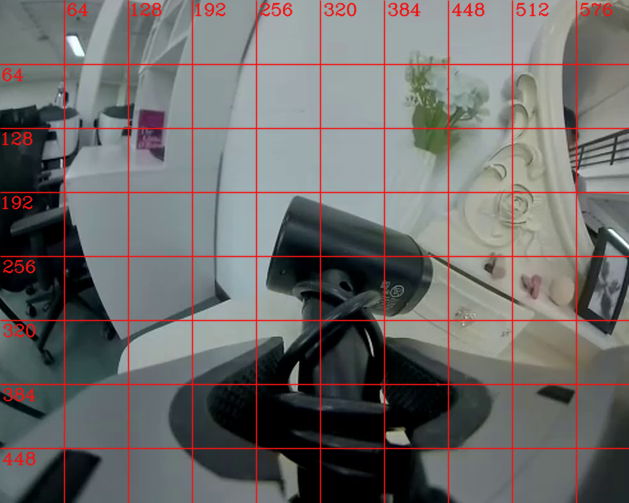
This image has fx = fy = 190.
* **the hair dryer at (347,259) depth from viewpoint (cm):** 12.6
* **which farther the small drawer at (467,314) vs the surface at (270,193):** surface at (270,193)
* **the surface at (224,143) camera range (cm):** 73.5
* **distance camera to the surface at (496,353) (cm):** 17.2
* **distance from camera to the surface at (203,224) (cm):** 85.4
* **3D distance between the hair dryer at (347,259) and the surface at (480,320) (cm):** 19.7
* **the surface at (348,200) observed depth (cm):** 45.2
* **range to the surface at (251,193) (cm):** 68.3
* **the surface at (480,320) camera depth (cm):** 17.7
